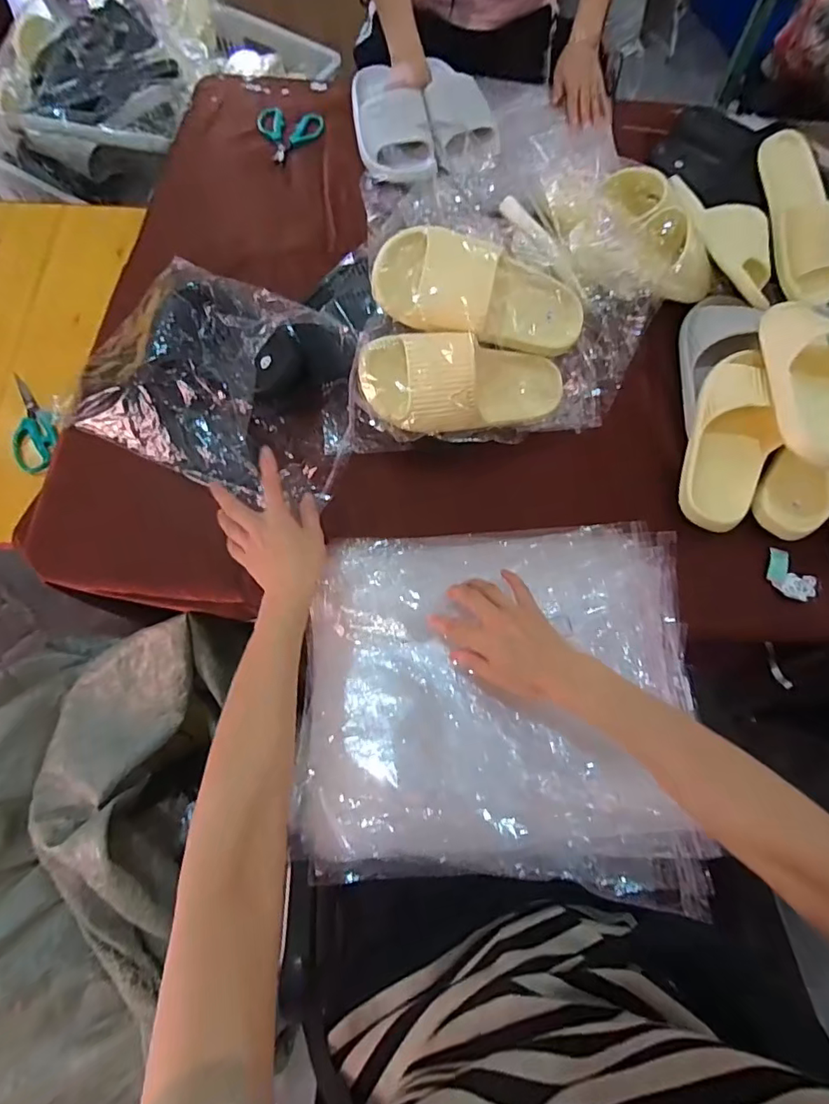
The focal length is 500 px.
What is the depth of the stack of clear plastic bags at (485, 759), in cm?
52.7
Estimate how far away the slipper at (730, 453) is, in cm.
61.0
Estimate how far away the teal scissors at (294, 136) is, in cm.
84.7
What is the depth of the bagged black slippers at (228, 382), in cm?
59.8
